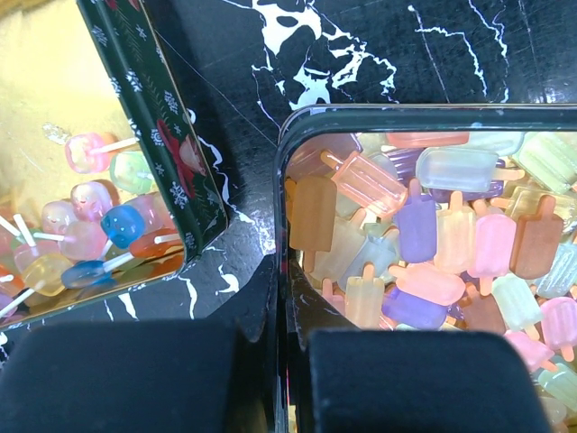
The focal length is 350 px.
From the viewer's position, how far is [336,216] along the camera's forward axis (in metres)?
0.14

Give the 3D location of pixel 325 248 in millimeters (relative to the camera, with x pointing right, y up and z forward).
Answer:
(15, -12, 145)

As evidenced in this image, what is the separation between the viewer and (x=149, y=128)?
5.35 inches

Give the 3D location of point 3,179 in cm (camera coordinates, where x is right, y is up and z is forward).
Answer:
(-16.5, 2.3, 20.0)

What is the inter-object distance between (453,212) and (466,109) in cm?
3.9

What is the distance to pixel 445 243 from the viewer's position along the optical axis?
0.14 meters

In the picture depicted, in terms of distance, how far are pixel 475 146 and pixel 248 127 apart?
10.4cm

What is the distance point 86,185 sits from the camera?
0.607 ft

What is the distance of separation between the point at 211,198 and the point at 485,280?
0.13 m

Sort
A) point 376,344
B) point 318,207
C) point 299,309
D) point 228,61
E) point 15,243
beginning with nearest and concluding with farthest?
point 376,344, point 299,309, point 318,207, point 228,61, point 15,243

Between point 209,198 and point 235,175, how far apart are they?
0.02 metres

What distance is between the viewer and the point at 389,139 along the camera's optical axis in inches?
5.24

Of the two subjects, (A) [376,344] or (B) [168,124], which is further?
(B) [168,124]

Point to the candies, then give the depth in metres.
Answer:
[424, 244], 0.143 metres

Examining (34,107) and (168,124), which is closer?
(168,124)

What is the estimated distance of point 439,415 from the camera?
0.03m

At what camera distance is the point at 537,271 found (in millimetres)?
149

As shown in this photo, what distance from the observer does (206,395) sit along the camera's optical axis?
0.04m
